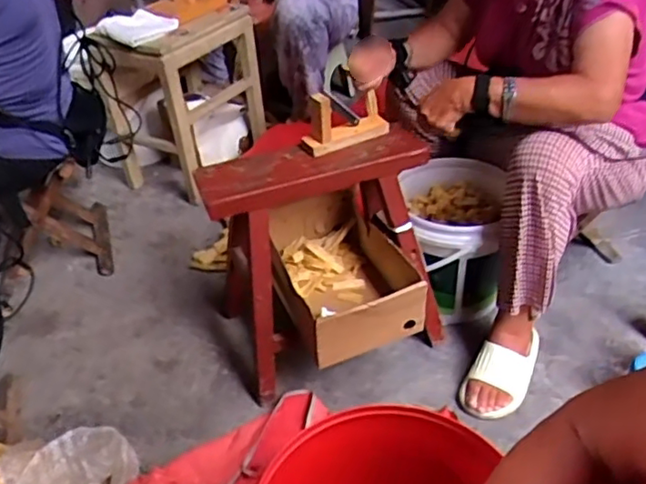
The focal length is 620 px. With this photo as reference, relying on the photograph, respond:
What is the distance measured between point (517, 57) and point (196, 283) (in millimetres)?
840

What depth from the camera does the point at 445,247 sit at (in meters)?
1.189

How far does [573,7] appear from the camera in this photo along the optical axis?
3.515ft

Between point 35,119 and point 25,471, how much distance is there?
670 mm

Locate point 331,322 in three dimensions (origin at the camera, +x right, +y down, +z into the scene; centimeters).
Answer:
(1.4, 13.4, 103.4)

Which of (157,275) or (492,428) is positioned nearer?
(492,428)

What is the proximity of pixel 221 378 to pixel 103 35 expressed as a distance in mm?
857

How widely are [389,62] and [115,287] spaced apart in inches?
31.75

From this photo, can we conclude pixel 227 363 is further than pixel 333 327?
Yes

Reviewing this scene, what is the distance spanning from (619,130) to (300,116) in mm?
872

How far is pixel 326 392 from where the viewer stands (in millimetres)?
1184

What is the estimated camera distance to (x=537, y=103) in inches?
40.16

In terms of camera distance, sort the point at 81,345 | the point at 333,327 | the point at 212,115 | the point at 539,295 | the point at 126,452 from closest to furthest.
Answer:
the point at 126,452
the point at 333,327
the point at 539,295
the point at 81,345
the point at 212,115

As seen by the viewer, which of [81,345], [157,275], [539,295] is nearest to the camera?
[539,295]

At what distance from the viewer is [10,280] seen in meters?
1.469

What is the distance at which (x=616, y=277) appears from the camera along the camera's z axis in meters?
1.456

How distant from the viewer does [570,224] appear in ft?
3.552

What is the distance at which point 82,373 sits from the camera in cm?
126.6

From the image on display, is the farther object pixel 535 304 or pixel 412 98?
pixel 412 98

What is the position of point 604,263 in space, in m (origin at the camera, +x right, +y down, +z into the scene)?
(0.682, 0.052, 1.507)

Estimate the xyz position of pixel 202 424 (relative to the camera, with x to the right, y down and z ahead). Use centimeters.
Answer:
(-22.5, 34.0, 116.0)

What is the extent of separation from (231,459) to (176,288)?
1.617ft

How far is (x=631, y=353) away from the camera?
47.33 inches
